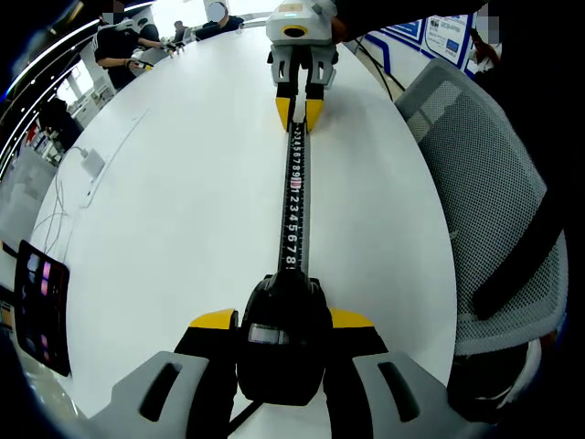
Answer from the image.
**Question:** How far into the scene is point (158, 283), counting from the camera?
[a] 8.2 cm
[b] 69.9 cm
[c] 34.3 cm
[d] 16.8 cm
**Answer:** d

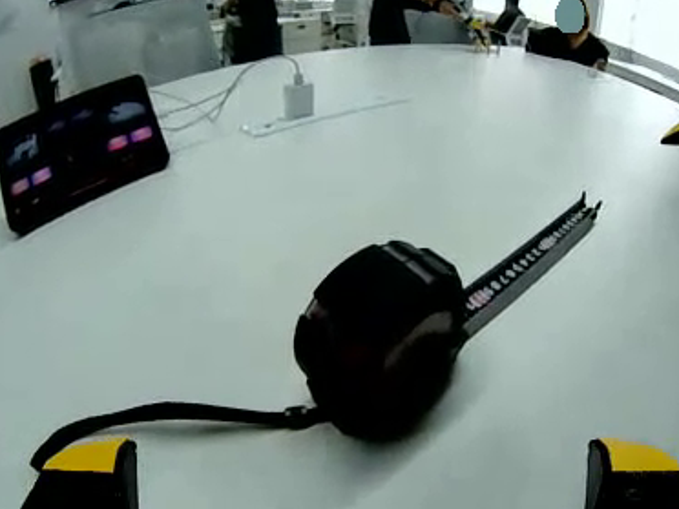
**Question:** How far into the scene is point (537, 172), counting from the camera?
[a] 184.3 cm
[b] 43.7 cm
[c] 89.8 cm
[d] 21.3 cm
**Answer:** b

